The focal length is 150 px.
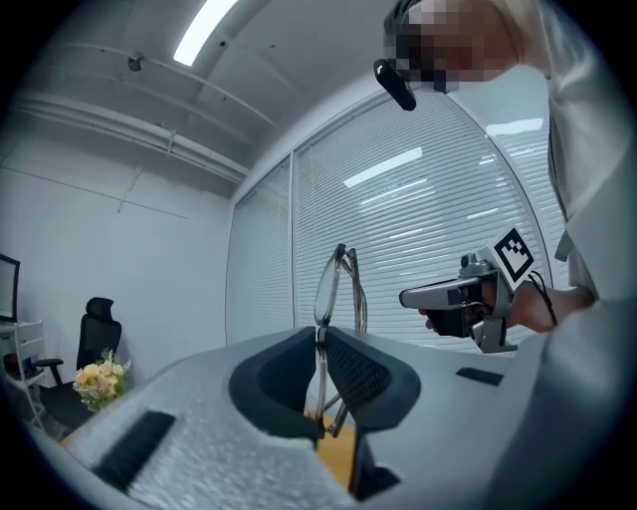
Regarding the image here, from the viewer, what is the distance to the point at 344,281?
25.85 inches

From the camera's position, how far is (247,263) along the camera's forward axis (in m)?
1.24

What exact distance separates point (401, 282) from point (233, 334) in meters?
1.51

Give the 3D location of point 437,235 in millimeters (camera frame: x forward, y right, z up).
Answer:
(455, 424, 66)

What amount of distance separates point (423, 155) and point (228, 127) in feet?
7.87

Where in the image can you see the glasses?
(338,284)

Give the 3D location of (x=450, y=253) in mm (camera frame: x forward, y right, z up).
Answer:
(419, 450, 1)

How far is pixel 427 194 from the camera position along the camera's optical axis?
493 mm

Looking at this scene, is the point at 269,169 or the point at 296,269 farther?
the point at 269,169

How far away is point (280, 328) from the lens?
82.9 centimetres

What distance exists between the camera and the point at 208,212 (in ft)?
5.64

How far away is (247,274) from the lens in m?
1.21

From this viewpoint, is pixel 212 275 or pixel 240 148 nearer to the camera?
pixel 212 275

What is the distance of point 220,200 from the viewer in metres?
1.88

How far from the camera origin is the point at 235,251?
1.48m

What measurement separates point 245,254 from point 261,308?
55.9 cm

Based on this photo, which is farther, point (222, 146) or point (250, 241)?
point (222, 146)

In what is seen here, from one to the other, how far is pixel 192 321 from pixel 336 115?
236.4cm
